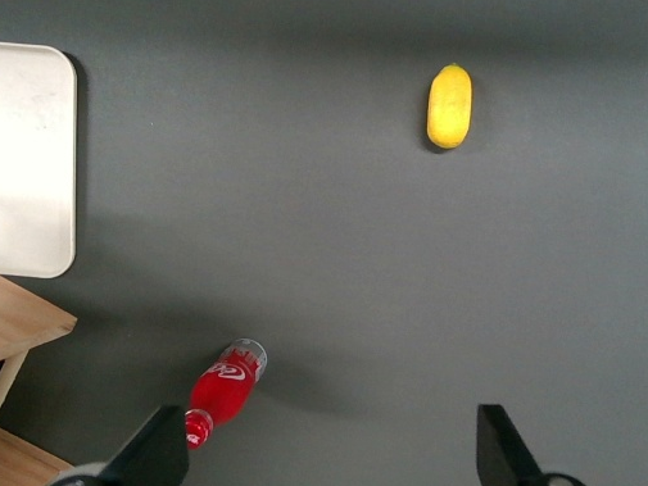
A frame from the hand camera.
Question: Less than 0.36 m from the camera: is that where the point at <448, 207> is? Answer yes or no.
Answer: No.

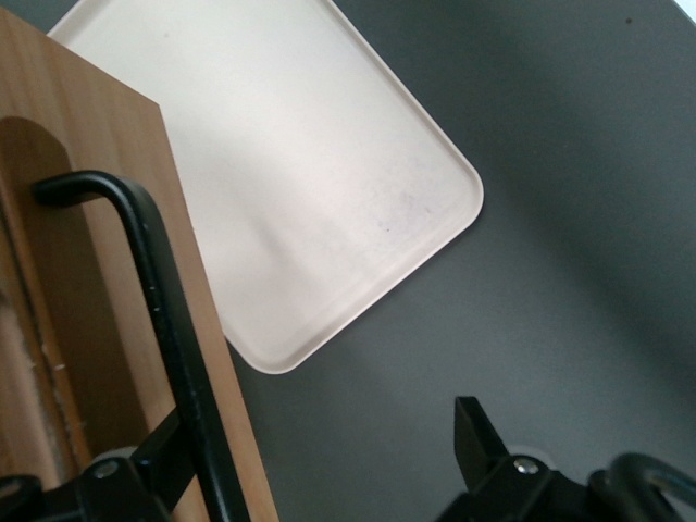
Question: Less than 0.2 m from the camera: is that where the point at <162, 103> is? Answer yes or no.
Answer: No.

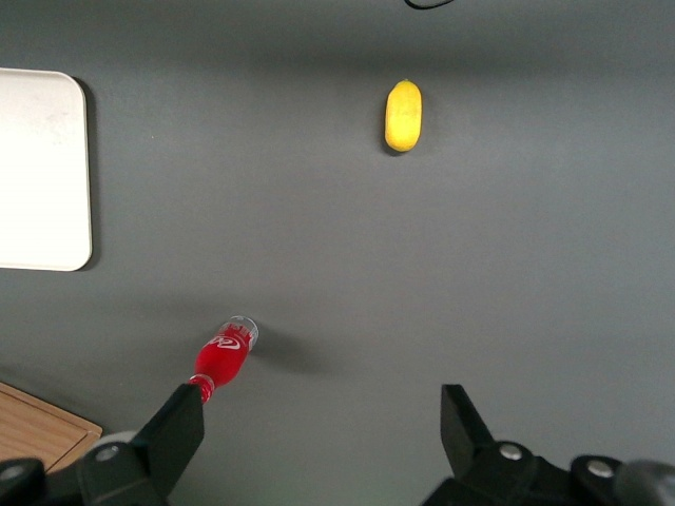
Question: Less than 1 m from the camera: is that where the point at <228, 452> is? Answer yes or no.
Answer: Yes.

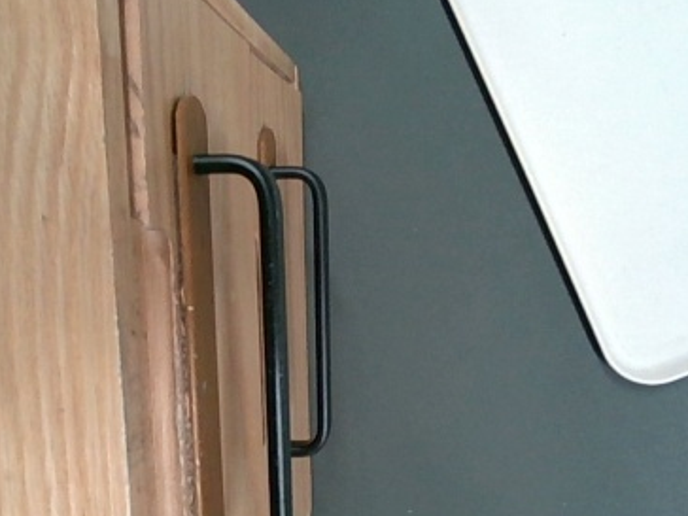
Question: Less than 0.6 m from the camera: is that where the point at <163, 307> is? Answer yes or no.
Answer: Yes.

